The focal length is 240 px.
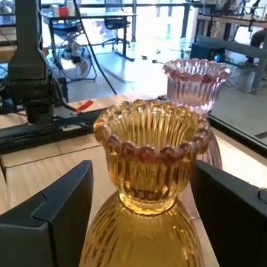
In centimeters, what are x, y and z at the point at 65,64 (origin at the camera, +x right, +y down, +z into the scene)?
(-97.1, -98.1, 336.3)

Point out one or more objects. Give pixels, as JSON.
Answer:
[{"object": "upright ribbed amber glass holder", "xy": [149, 167]}]

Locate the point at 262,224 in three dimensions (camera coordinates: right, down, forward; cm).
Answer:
(3.3, 2.3, 6.3)

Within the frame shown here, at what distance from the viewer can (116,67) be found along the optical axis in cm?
395.0

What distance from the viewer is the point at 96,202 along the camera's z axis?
14.11 inches

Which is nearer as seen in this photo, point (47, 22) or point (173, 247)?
point (173, 247)

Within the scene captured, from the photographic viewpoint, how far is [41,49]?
44.5cm

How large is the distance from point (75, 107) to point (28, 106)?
0.625ft

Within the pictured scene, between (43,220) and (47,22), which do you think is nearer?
(43,220)

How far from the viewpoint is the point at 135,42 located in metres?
4.913

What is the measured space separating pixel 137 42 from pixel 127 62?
0.954m

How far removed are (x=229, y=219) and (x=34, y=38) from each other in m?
0.443

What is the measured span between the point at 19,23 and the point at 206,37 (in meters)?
3.659

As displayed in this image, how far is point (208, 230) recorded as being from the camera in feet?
0.300

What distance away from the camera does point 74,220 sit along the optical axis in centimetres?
7.5

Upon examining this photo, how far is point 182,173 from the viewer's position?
0.303ft

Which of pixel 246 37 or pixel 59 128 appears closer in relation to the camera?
pixel 59 128

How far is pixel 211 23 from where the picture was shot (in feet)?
11.808
